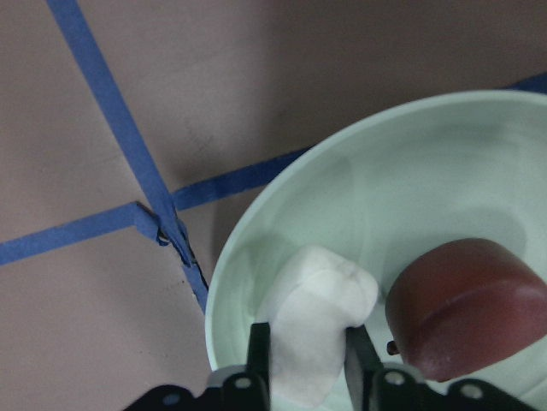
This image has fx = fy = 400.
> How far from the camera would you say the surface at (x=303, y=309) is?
14.0 cm
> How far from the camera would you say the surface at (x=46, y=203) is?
16.6 cm
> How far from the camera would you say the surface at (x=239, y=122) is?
15.4 cm
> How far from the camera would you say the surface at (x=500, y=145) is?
15.4 cm
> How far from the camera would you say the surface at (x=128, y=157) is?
15.9 cm
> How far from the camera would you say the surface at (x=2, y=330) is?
19.2 cm
